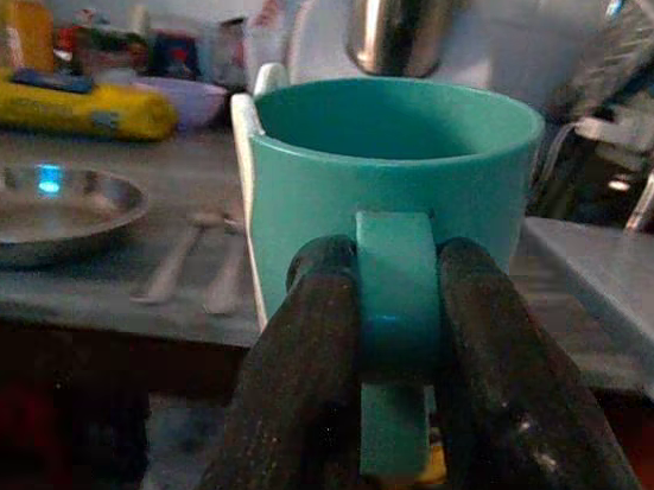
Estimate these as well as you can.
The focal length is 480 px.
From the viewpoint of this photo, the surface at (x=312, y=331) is 0.06 m away.
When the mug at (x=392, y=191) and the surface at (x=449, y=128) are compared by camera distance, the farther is the surface at (x=449, y=128).
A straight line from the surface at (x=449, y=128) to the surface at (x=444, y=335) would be 0.11 m long.
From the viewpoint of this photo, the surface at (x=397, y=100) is 0.17 m away.
